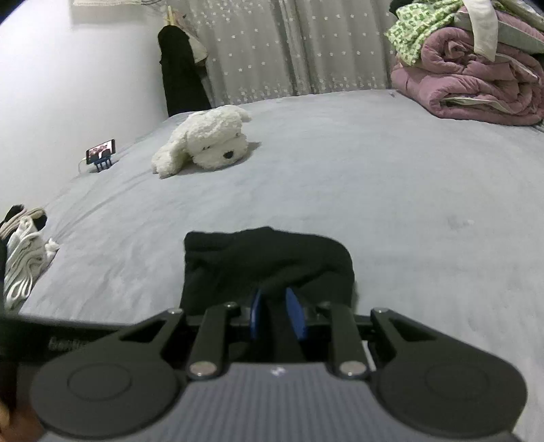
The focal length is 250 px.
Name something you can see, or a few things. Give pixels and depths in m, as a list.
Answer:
- fluffy white plush dog (207,143): 0.457 m

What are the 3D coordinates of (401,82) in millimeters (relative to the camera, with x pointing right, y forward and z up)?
(526, 837, 643)

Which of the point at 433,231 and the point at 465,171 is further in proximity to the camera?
the point at 465,171

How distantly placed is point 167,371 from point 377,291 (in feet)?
0.56

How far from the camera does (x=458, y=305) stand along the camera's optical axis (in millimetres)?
151

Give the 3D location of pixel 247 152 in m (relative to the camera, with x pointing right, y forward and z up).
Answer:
(-0.066, 0.533, 0.180)

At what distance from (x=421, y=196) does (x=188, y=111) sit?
253.1cm

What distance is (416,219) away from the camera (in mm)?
241

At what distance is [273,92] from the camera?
2.15 meters

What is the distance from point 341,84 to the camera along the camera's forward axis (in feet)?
6.42

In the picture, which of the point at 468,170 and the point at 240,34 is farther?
the point at 240,34

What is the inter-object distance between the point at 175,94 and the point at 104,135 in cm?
92.0

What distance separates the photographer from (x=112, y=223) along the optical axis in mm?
384

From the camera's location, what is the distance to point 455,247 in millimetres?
197

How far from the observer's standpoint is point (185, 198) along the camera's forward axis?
398 millimetres

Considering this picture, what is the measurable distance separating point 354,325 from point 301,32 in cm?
246.5

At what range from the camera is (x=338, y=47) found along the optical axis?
1740 millimetres

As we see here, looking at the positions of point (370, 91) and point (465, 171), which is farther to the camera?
point (370, 91)
